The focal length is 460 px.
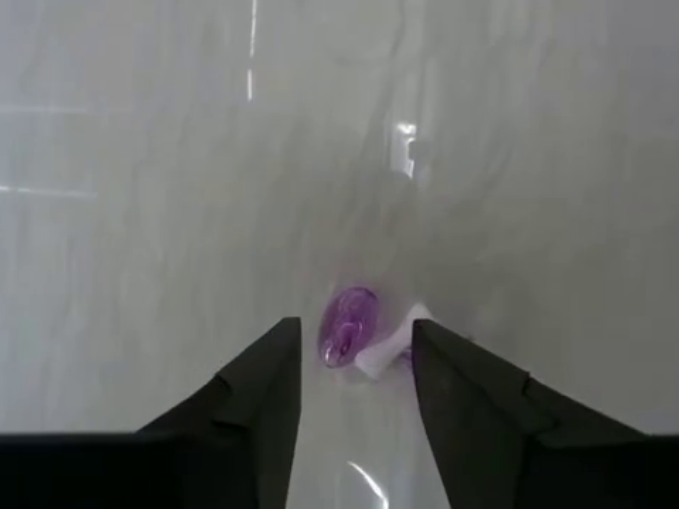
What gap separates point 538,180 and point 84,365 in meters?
0.142

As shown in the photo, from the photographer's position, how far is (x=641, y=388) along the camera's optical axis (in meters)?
0.132

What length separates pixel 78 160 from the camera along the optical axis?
12.8 cm

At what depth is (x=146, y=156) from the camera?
0.127 metres

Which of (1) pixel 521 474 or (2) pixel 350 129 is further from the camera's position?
(2) pixel 350 129

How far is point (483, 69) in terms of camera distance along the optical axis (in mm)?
124

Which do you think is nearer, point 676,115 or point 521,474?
point 521,474

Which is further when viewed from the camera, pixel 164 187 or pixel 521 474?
pixel 164 187

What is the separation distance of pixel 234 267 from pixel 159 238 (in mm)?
23

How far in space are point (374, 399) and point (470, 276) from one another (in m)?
0.045

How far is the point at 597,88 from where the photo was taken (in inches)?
4.88

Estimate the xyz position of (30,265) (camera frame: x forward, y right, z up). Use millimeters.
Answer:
(131, -92, -3)

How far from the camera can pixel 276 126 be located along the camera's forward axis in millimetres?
126

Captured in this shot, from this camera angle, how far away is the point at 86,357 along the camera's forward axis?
0.133 m

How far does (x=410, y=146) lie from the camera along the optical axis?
0.126 metres

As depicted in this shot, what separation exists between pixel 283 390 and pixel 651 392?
0.371 feet

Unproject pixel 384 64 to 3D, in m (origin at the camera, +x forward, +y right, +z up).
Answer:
(0.124, 0.012, 0.051)

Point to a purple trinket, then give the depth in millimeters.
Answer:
(348, 324), 131 millimeters
